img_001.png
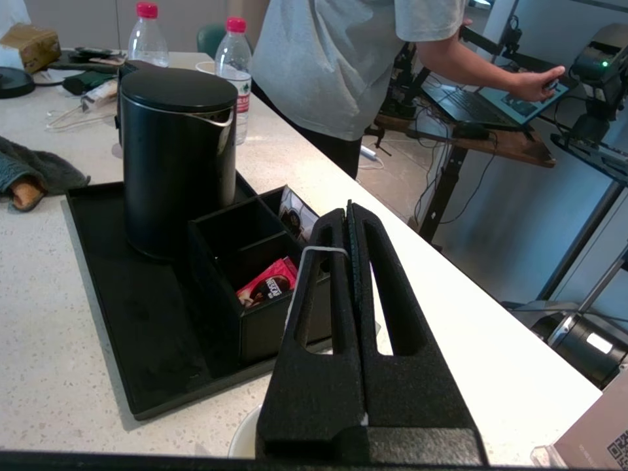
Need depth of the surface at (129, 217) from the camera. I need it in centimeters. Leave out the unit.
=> 48.6
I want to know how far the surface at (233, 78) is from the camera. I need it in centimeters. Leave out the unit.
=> 72.3
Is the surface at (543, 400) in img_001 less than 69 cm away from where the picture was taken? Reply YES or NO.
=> YES.
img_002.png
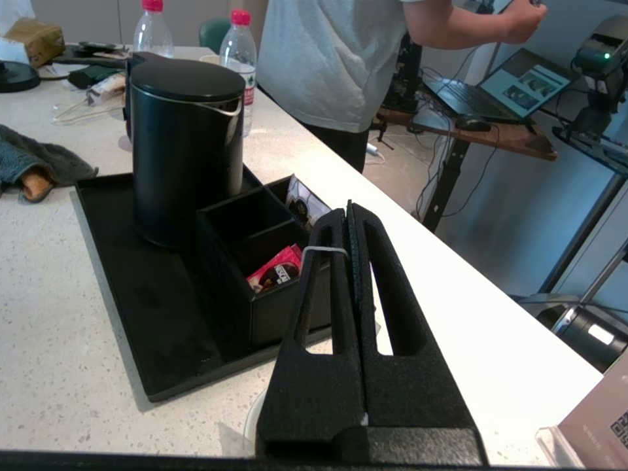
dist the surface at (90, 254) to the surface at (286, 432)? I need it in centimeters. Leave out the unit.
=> 48.4
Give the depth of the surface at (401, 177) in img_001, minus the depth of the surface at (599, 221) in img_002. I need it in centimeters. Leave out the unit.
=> 118.7
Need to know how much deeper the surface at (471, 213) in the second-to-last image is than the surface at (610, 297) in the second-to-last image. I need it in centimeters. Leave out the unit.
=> 58.7
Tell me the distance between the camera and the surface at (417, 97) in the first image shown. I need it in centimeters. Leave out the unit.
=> 130.4
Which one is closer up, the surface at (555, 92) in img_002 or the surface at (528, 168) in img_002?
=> surface at (555, 92) in img_002
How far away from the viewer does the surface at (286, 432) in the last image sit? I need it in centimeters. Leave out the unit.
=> 6.6
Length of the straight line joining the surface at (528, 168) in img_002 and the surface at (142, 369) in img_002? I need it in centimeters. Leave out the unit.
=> 148.4
